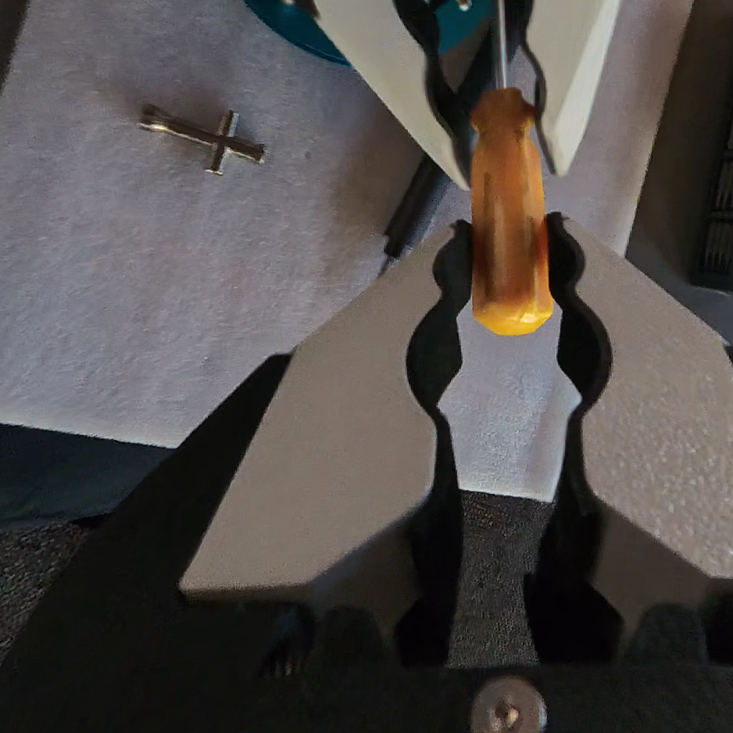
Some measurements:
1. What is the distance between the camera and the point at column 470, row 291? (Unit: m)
0.130 m
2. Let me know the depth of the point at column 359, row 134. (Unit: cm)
28.1 cm
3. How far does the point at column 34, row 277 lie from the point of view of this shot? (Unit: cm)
27.4 cm
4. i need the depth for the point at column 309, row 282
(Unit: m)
0.293 m
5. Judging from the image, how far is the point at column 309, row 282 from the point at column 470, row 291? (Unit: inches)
6.7 in
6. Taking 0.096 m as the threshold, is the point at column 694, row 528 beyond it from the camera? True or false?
false
